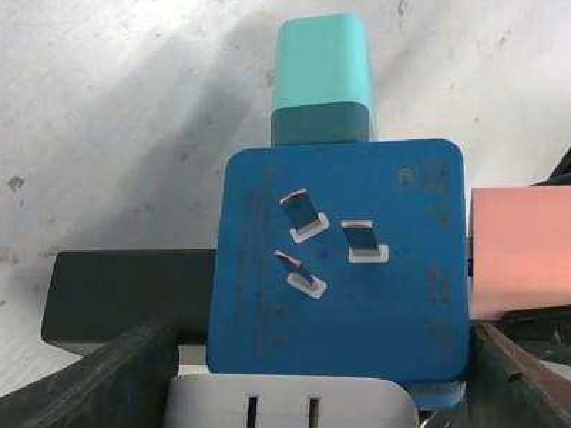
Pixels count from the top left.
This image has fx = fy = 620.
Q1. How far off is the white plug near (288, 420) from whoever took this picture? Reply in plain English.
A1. That's 12.1 cm.

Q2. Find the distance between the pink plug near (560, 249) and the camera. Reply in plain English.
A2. It's 13.7 cm away.

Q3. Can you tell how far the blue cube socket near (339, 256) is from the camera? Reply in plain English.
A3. 14.2 cm or so.

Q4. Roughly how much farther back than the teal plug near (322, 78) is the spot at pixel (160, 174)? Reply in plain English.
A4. By about 3.5 cm.

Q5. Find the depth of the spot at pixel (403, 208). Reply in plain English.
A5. It's 14.3 cm away.

